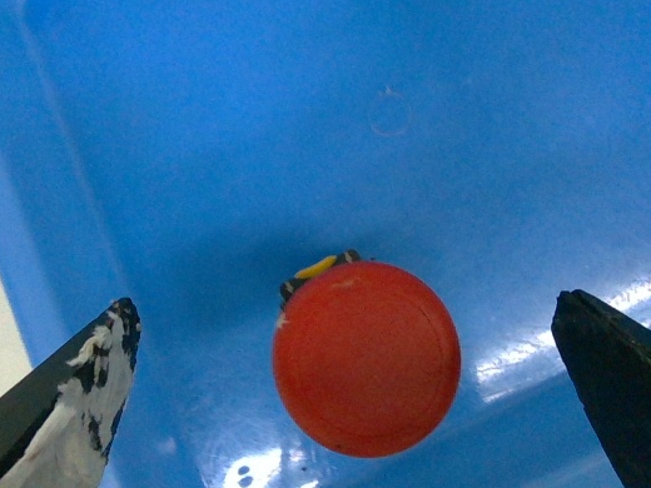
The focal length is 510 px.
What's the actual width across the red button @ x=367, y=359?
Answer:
Best guess: 4 centimeters.
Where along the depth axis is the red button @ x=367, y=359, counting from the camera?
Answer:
Close to 10 centimeters.
